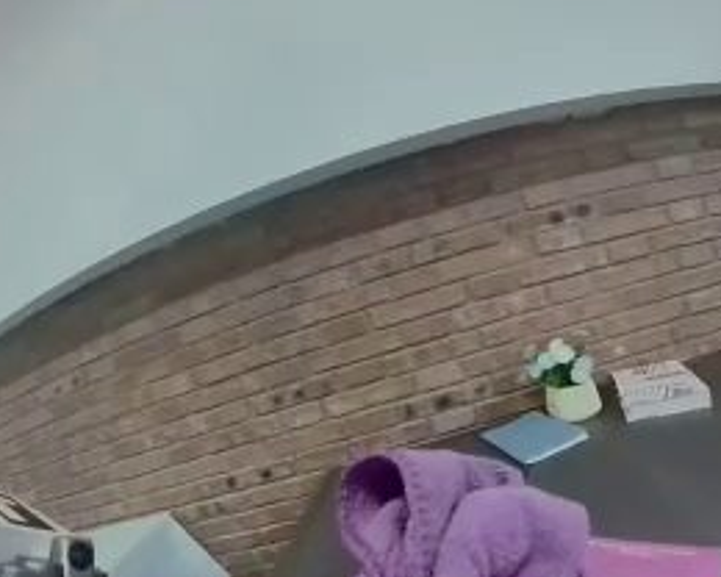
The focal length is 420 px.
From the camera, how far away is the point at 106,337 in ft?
3.628

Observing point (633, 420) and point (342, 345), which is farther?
point (342, 345)

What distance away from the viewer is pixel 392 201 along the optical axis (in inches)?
39.21

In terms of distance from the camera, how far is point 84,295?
3.653 ft

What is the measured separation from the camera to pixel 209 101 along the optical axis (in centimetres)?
91.2

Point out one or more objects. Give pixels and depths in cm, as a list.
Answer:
- purple cloth [431, 547]: 8.8 cm

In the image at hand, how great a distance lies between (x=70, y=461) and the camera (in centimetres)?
113.3

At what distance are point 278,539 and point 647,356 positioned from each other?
1106 millimetres

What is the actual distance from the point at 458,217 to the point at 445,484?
92.4cm

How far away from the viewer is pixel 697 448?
48.8 centimetres

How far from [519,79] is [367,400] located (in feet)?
2.635

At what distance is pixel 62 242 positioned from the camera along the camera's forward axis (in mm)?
971

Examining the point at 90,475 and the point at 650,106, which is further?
the point at 90,475

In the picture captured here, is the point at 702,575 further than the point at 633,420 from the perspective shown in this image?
No

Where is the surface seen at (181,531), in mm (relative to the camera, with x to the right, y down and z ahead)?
(-531, 654, 1024)

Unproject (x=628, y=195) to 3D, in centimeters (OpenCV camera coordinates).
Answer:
(64.0, -25.6, 91.5)

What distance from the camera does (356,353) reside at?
1003 millimetres

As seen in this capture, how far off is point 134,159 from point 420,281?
2.348 ft
